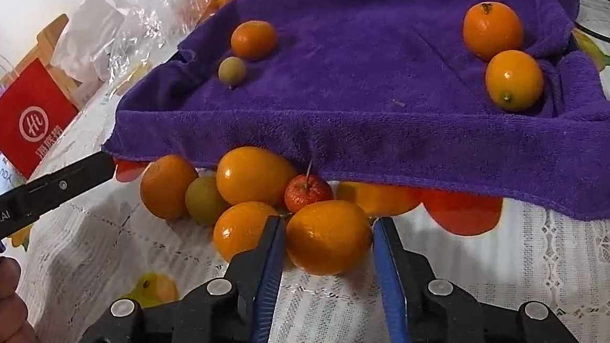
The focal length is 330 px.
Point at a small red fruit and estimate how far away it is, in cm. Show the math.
Location: (304, 189)
Edge pixels: (284, 198), (327, 182)
Size in pixels = sqrt((327 - 284)^2 + (198 - 182)^2) = 46 px
True size: about 2.2 cm
Depth = focal length * true size / size in pixels = 330 * 2.2 / 46 = 15.8 cm
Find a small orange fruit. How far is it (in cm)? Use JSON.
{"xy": [514, 75], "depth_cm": 14.8}
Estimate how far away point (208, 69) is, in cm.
29.1
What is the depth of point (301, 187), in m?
0.150
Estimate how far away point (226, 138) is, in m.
0.179
